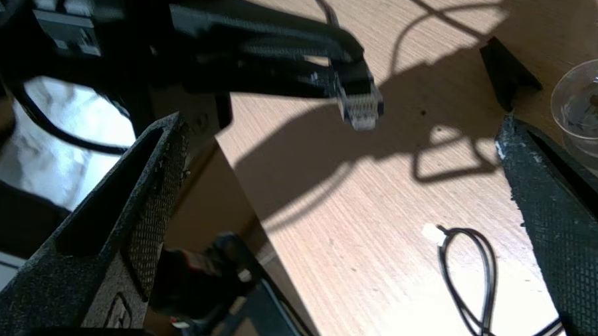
The surface at 346,240 — depth (inches)? -> 16.5 inches.
Figure out the depth difference between the surface at 275,187 and the closer surface at 479,83
Report lengths in inches. -> Depth difference is 6.2 inches.
What's the as-the-crow-flies distance from the surface at 479,83 to the surface at 388,294 (inches)? -> roughly 7.7 inches
From the surface at 346,240, how far is the surface at 338,278 (inches)? -> Close to 1.4 inches.
